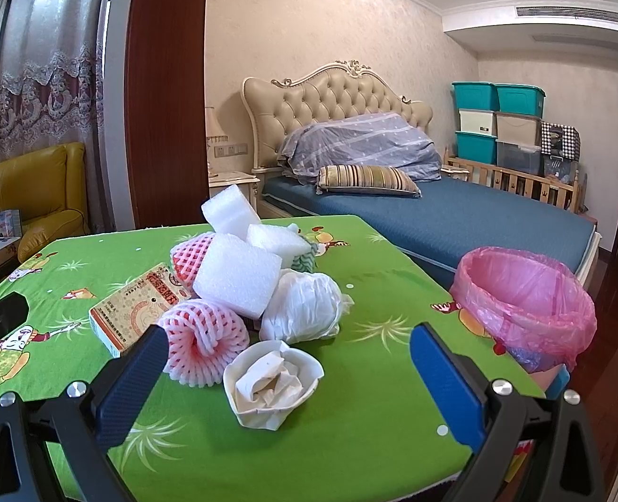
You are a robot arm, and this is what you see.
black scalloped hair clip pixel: Can't see any black scalloped hair clip
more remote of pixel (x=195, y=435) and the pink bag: pink bag
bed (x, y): (x=433, y=212)
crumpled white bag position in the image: (x=302, y=307)
